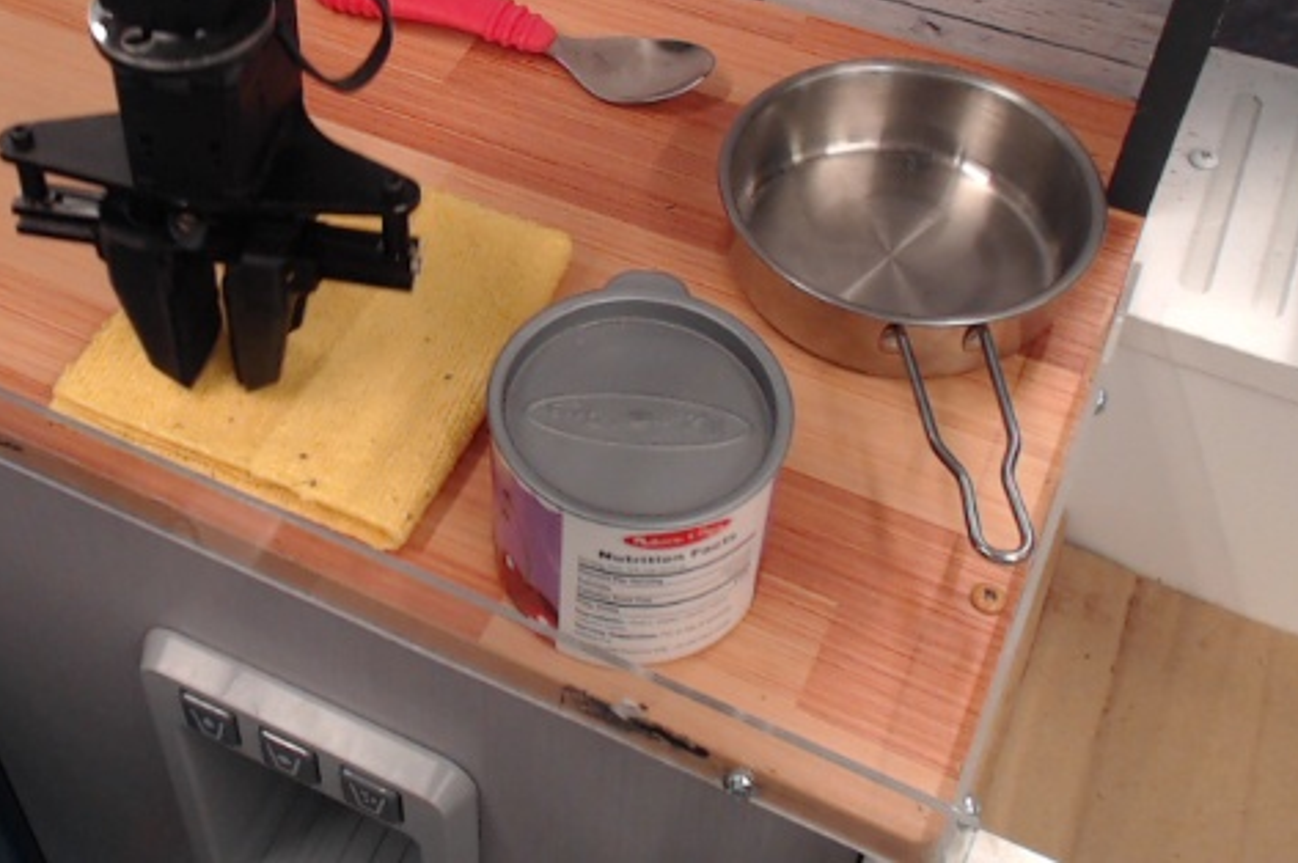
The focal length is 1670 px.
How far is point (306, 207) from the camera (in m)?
0.39
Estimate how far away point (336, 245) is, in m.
0.40
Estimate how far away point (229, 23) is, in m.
0.36
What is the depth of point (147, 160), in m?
0.38
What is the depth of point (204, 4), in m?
0.35
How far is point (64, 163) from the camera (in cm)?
39.5
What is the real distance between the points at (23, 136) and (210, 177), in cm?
5.3
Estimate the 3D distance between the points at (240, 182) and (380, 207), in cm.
3.3
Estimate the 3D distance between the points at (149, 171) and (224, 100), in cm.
3.2
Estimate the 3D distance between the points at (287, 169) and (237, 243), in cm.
2.5
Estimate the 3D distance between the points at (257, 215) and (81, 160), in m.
0.04
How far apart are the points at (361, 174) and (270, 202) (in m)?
0.02
